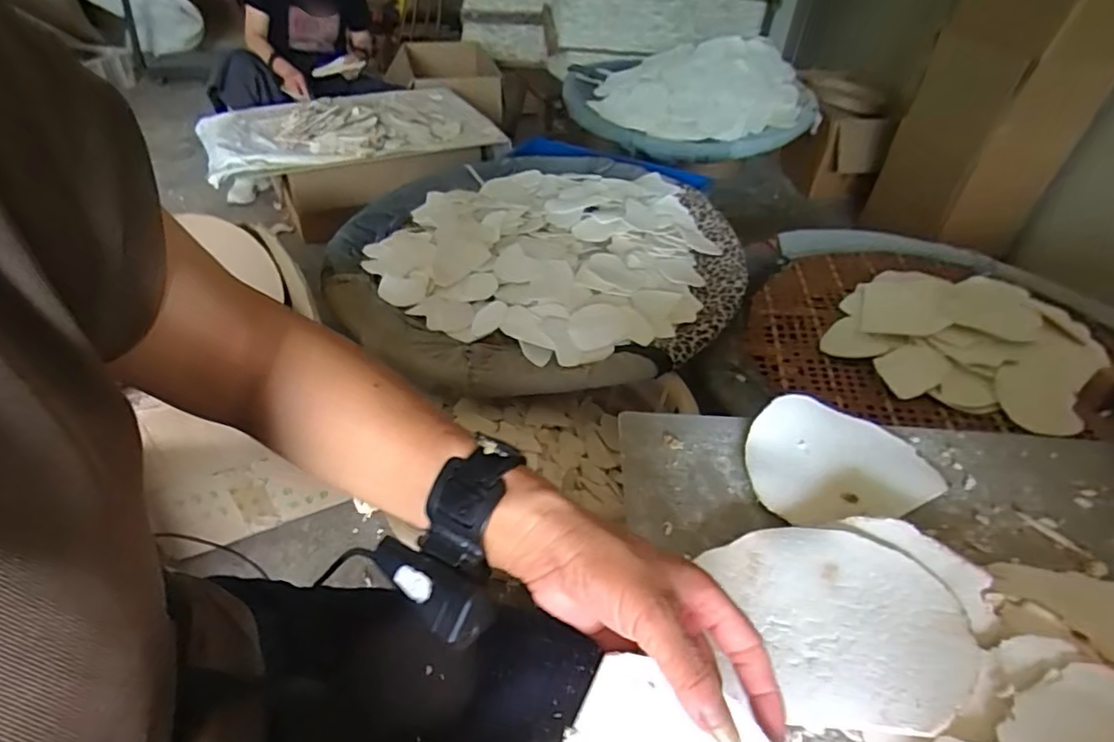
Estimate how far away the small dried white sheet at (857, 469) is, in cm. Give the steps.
Endpoints: (754, 418), (941, 496)
Physical size ≈ 16.9 cm
Size in the image = √((941 - 754)² + (496 - 418)²) = 203 px
Focal length ≈ 590 px
Depth = focal length · physical size / size in the image = 590 · 16.9 / 203 = 49.1 cm
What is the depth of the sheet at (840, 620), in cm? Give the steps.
Endpoints: (698, 559), (978, 679)
Physical size ≈ 19.7 cm
Size in the image = √((978 - 698)² + (679 - 559)²) = 305 px
Depth = focal length · physical size / size in the image = 590 · 19.7 / 305 = 38.1 cm
